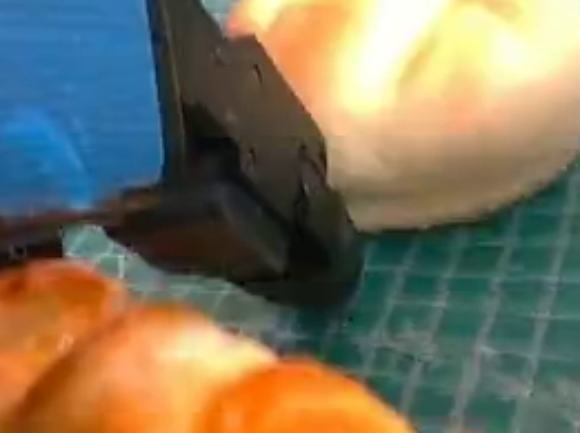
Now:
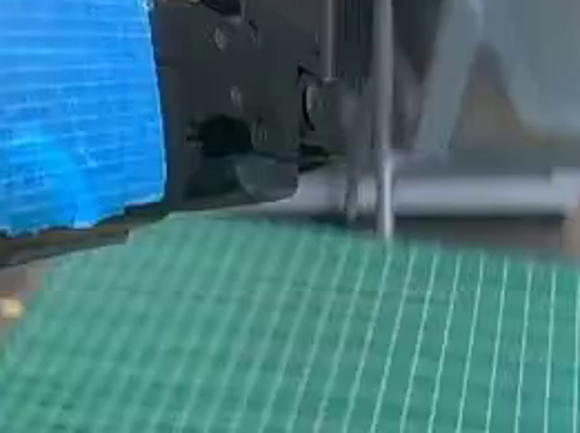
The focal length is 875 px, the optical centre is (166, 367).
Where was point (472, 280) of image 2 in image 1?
out of view
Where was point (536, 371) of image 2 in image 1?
out of view
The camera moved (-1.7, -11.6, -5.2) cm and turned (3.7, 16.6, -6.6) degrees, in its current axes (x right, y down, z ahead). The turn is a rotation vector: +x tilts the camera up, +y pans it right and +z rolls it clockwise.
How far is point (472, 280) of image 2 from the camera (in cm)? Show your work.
In image 1: out of view, so can't triangulate
Depth by eye ~ 37.6 cm
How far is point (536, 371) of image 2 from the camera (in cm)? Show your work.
In image 1: out of view, so can't triangulate
Depth by eye ~ 33.5 cm
